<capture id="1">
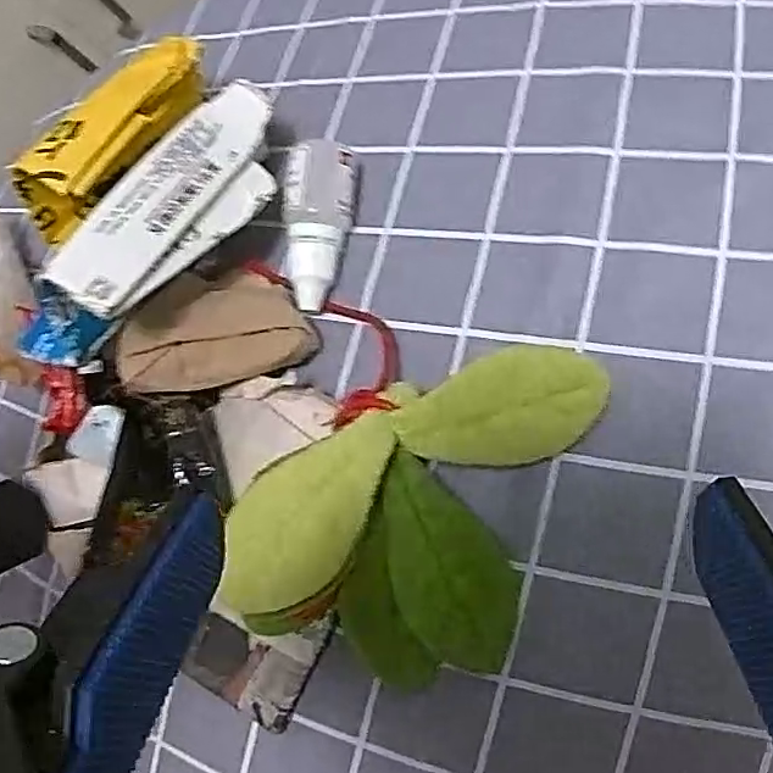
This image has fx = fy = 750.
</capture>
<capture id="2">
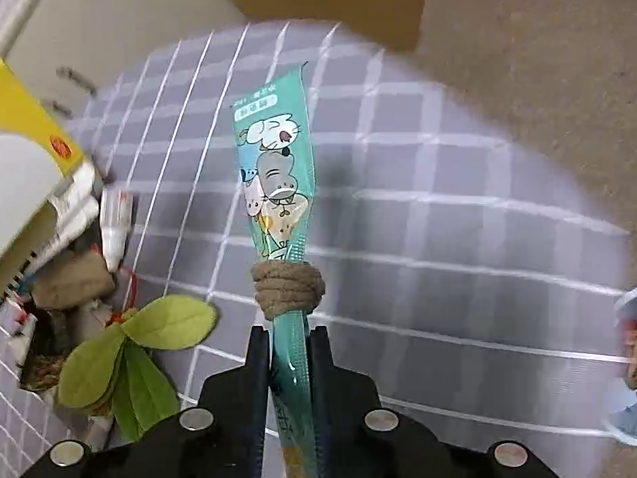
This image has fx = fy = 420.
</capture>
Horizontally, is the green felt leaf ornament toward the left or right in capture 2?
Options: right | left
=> left
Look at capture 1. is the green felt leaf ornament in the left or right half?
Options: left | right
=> right
